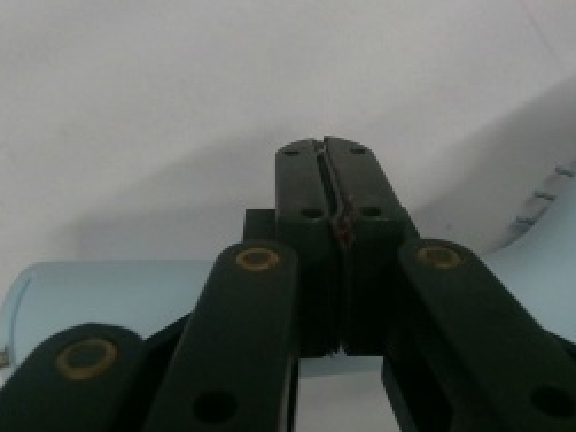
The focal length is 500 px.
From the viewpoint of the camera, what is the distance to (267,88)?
12.3cm

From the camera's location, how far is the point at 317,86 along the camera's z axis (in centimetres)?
12.3

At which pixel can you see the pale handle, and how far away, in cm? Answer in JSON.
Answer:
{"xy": [92, 297], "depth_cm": 10.7}

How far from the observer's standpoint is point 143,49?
0.124 m

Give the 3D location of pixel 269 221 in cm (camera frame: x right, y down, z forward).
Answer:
(-0.3, 0.1, 9.3)

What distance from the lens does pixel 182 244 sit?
126 millimetres

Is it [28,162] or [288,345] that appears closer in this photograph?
[288,345]

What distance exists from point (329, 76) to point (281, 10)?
0.020 m

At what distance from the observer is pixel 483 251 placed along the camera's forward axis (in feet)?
0.407

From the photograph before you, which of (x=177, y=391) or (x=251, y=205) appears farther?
(x=251, y=205)

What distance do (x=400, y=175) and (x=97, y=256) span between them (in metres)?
0.079

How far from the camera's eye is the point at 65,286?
10.9 centimetres

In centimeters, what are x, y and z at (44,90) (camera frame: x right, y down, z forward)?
(-6.1, -3.1, 12.5)

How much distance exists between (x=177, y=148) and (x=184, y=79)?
1.7cm

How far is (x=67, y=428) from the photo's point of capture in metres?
0.049

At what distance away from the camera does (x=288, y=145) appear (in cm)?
12.1

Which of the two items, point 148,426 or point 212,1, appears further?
point 212,1

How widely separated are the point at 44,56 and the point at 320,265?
0.093 m
